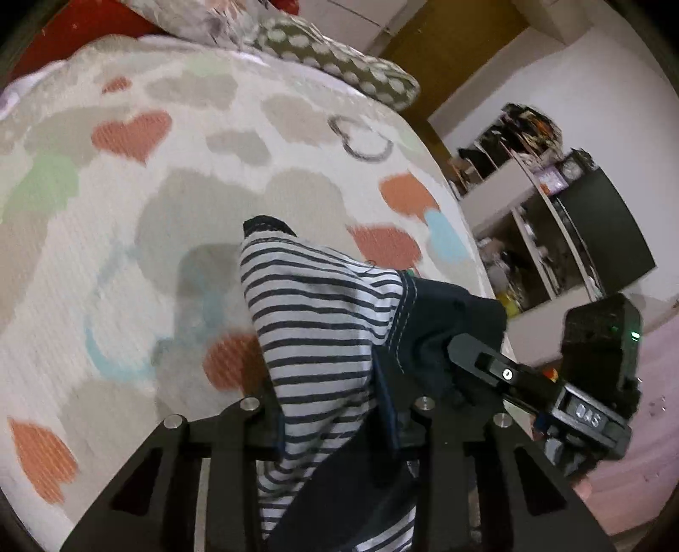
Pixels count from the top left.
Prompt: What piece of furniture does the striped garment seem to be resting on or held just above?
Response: Bed

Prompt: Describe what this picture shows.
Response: A black two-jawed gripper is at a striped and dark garment over a bed with a heart-patterned cover, with cluttered shelves and a dark screen in the background.

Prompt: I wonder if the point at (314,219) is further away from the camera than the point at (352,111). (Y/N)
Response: N

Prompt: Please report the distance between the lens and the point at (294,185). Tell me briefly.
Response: About 24.0 cm from the camera.

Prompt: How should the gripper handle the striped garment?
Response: Pinch a fold of the fabric gently but firmly and lift it slowly so it doesn't slip or snag.

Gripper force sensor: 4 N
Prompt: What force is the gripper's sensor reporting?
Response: 4 N

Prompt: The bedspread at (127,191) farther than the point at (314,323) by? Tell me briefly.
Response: Just about 4.1 cm.

